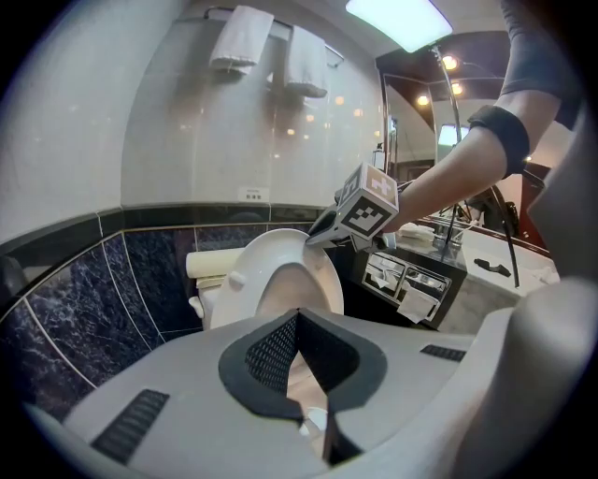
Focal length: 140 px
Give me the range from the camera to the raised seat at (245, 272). 26.5 cm.
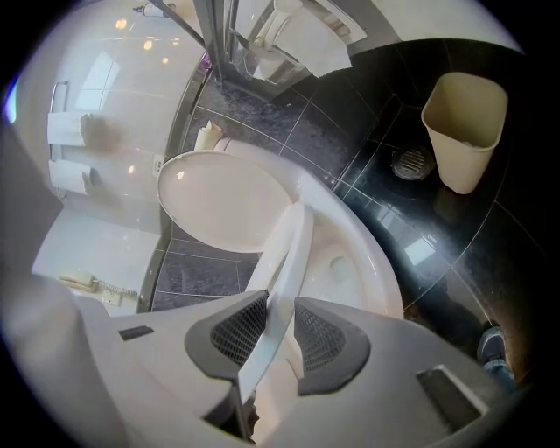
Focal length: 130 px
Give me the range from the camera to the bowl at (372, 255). 21.5 cm.
